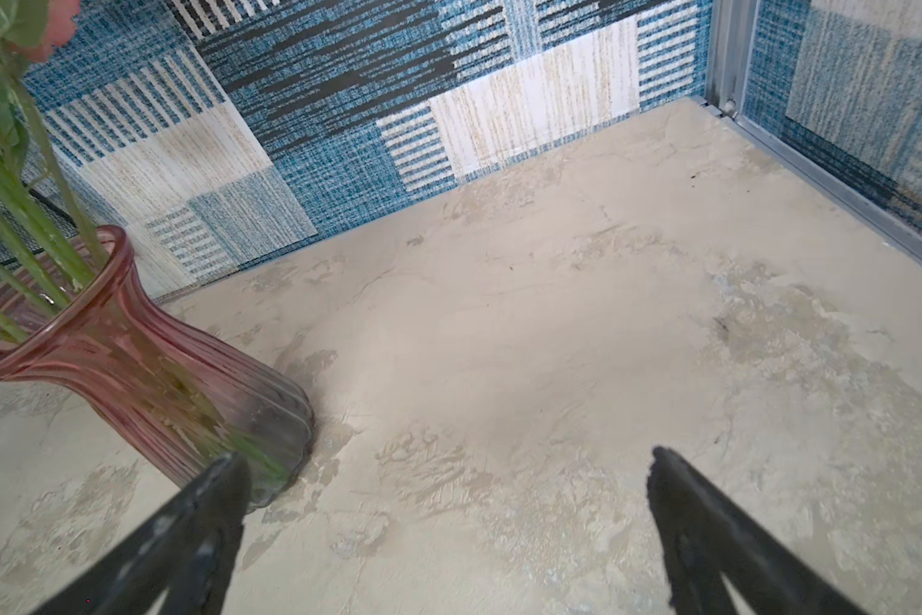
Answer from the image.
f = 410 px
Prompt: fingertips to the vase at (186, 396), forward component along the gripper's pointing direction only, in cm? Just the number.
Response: 14.1

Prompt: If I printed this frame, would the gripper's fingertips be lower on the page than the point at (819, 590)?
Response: no

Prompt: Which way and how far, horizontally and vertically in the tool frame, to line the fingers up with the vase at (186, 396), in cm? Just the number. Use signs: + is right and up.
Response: -17.9, -11.9

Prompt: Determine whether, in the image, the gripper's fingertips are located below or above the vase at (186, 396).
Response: below

